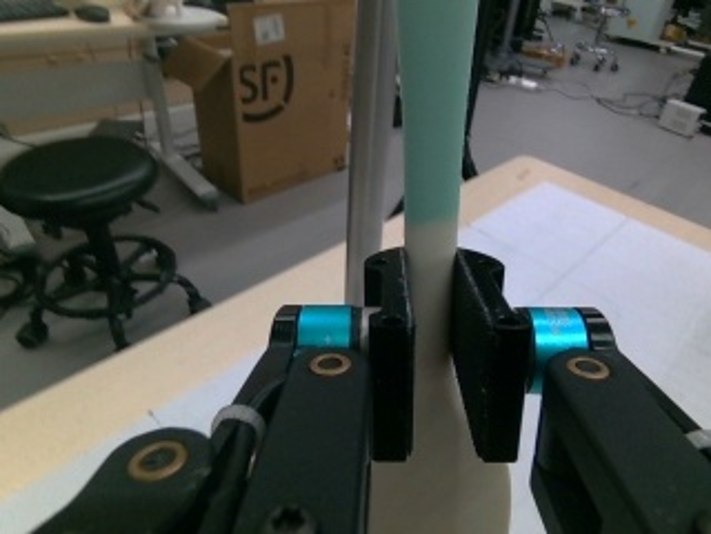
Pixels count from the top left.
Could you figure out which of the spot at 247,337 and the spot at 432,190 is farther away?
The spot at 247,337.
Could you figure out which of the spot at 305,210 and the utensil at 432,123 is farther away?
The spot at 305,210.
Could you figure out which of the spot at 229,397 and the spot at 494,401 is farther away?
The spot at 229,397.
